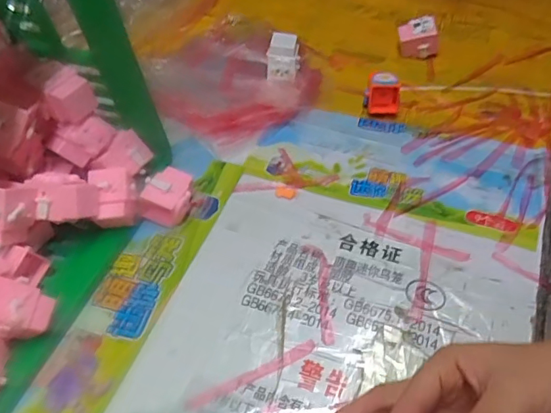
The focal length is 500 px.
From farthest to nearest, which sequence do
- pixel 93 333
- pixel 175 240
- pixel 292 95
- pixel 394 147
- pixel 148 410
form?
pixel 292 95
pixel 394 147
pixel 175 240
pixel 93 333
pixel 148 410

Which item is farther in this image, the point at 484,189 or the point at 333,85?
the point at 333,85

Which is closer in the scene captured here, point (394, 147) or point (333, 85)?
point (394, 147)

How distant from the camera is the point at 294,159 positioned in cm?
52.4

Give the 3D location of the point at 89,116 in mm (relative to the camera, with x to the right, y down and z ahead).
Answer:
(-151, -74, 441)

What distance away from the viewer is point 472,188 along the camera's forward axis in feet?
1.580

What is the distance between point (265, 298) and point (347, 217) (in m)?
0.111

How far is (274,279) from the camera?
17.35 inches

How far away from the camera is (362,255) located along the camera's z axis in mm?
448

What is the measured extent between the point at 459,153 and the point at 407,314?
0.198 metres

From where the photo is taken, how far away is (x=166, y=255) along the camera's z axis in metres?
0.465

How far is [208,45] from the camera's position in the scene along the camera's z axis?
0.618 m

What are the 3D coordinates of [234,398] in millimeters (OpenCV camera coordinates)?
(-29, 145, 382)

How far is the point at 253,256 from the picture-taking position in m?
0.458

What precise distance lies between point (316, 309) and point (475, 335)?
0.434 feet

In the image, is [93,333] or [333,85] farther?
[333,85]

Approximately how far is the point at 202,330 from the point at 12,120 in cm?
21.3

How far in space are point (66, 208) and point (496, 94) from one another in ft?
1.520

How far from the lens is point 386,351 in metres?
0.393

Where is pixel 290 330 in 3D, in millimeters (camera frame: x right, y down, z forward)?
(13, 101, 411)

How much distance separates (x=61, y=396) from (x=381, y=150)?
358 mm

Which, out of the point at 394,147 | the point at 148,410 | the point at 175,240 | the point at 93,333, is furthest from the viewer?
the point at 394,147

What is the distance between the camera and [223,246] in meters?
0.466
